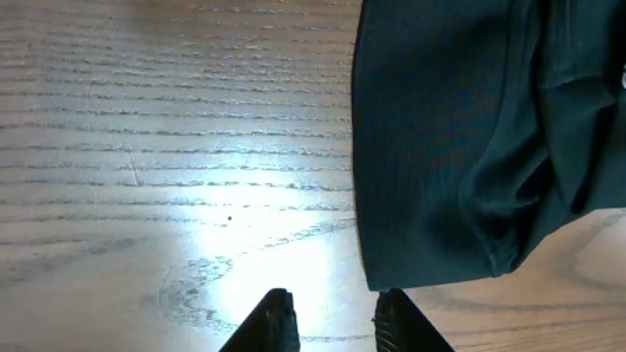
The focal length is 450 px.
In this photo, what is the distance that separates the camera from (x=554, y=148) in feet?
0.684

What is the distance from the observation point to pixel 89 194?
175 mm

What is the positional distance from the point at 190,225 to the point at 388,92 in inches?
3.87

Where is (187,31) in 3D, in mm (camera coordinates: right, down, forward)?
(-43, -50, 156)

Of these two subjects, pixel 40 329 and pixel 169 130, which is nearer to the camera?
pixel 169 130

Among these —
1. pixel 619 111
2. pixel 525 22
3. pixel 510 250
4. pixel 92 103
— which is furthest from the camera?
pixel 510 250

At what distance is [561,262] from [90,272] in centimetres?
24.3

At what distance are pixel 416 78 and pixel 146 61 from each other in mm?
104

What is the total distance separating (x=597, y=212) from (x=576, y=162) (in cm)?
4.7

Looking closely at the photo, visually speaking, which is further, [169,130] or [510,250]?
[510,250]

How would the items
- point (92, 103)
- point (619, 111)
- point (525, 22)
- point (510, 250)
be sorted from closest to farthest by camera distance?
1. point (92, 103)
2. point (525, 22)
3. point (619, 111)
4. point (510, 250)

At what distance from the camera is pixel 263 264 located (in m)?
0.207

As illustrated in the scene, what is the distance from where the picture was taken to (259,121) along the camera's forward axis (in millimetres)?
177

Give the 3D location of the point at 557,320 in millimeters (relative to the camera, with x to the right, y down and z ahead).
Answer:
(152, 90, 276)

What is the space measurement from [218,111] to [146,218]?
2.08 inches

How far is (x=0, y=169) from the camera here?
164mm

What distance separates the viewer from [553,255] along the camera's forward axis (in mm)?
249

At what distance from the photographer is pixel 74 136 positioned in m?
0.164

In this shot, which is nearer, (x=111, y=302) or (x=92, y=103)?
(x=92, y=103)

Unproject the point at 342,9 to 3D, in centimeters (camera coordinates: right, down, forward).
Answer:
(1.1, -6.2, 16.4)

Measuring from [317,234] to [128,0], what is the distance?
12.1 cm

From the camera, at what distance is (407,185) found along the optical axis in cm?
20.4

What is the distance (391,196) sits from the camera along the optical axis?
205 millimetres
